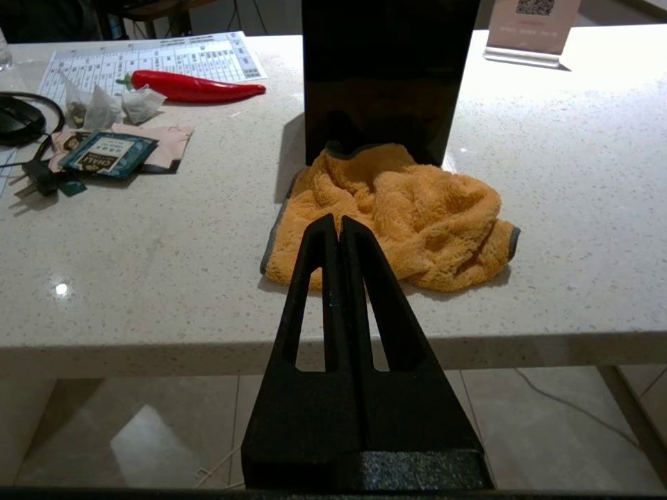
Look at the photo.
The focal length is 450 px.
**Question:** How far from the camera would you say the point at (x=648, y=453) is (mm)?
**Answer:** 1127 millimetres

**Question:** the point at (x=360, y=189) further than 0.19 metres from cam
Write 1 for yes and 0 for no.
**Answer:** 1

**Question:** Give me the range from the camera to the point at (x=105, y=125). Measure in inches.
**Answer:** 19.3 inches

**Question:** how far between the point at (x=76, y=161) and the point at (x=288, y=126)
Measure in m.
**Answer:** 0.225 metres

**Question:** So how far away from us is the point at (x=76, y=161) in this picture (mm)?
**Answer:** 420 millimetres

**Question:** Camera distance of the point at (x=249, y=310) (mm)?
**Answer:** 314 millimetres

